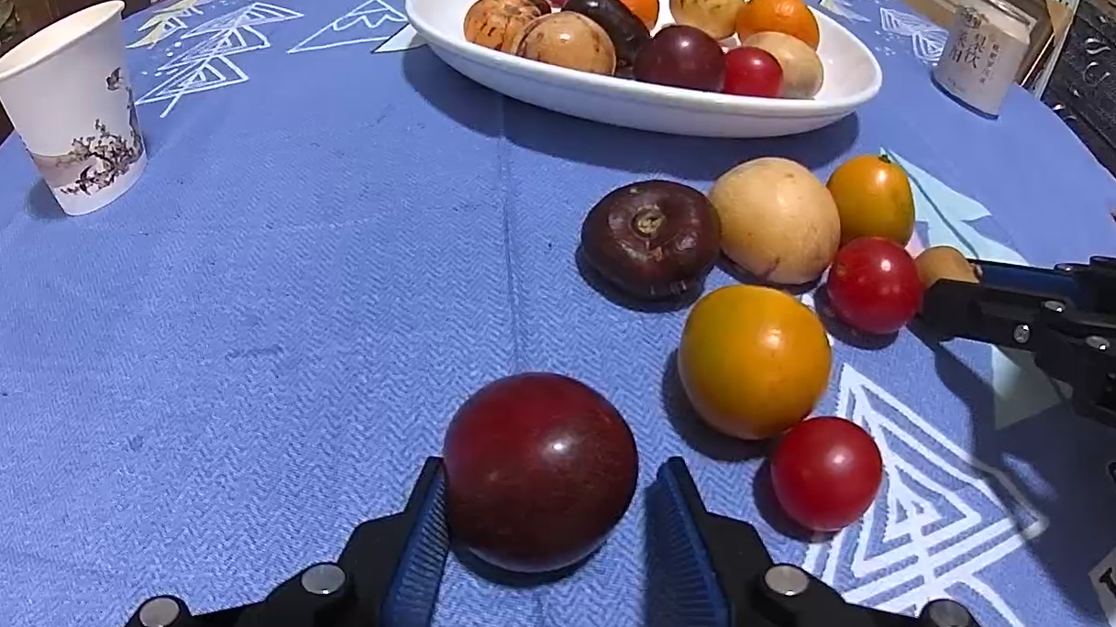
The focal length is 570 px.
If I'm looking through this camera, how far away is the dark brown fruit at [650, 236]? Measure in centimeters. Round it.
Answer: 16
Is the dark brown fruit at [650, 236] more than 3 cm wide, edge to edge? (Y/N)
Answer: Y
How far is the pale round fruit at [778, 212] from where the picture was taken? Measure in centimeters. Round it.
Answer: 16
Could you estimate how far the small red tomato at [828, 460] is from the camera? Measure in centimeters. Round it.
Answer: 11
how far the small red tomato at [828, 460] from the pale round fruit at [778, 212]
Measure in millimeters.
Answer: 81
